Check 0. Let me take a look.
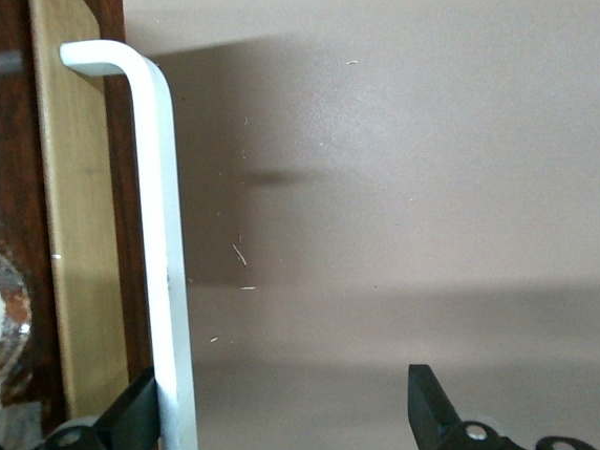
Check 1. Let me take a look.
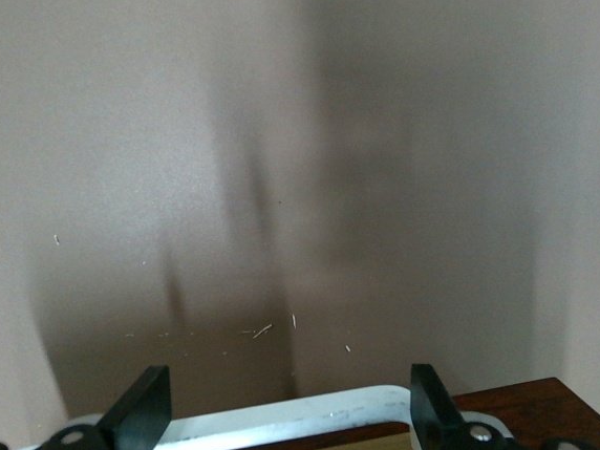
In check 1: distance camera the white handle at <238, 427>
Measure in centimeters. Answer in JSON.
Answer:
{"value_cm": 14.8}
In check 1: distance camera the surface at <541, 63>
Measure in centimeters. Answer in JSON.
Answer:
{"value_cm": 26.3}
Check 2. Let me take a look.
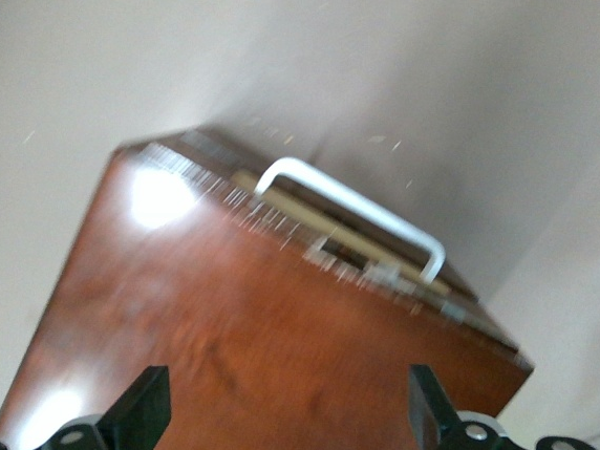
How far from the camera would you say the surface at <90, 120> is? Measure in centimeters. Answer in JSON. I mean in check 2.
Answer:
{"value_cm": 46.1}
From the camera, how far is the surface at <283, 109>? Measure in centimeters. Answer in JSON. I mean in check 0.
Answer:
{"value_cm": 27.3}
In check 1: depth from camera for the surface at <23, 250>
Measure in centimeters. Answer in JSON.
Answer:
{"value_cm": 27.0}
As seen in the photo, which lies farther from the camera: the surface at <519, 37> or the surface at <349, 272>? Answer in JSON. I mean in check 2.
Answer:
{"value": "surface at <519, 37>"}
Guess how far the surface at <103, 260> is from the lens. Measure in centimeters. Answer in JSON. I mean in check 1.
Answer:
{"value_cm": 27.5}
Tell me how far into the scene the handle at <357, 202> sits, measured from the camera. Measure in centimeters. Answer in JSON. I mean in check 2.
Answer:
{"value_cm": 31.9}
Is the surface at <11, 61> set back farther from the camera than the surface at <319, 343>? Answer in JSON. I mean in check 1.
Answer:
{"value": false}
